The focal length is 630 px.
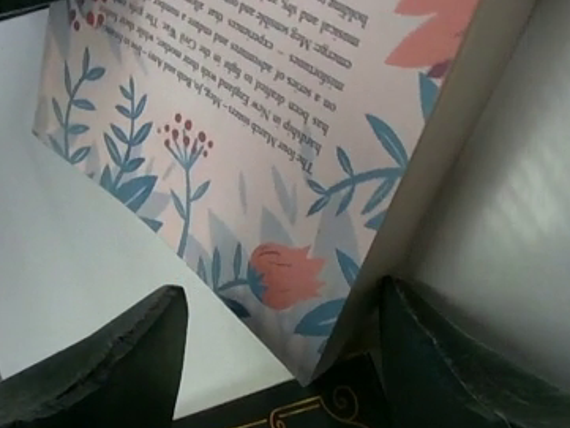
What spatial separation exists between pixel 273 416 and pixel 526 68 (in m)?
0.110

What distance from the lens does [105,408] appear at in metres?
0.087

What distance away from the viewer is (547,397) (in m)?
0.078

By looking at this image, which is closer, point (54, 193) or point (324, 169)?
point (324, 169)

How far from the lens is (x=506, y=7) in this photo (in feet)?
0.345

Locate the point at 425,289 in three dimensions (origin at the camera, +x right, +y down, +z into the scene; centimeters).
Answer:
(3.0, 1.6, 13.4)

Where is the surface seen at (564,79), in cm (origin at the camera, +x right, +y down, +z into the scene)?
(5.1, -2.5, 11.3)

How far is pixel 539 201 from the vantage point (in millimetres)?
118

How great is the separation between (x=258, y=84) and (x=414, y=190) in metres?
0.040

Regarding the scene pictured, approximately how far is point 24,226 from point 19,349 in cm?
5.9

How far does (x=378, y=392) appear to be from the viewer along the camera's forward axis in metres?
0.145

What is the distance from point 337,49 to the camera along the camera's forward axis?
4.55 inches

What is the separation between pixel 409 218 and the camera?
12.5 centimetres

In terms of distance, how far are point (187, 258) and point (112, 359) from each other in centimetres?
6.4

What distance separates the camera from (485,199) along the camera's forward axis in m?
0.125

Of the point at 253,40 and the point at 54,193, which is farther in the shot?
the point at 54,193

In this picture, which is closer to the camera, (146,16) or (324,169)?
(324,169)

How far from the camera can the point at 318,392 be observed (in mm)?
159

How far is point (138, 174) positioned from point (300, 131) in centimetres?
6.1

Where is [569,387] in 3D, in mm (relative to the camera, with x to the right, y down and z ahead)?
(54, 33, 116)

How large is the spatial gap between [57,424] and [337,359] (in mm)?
87

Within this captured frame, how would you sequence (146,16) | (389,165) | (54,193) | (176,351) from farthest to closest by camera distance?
(54,193) → (146,16) → (176,351) → (389,165)

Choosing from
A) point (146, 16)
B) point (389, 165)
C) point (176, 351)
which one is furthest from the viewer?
point (146, 16)
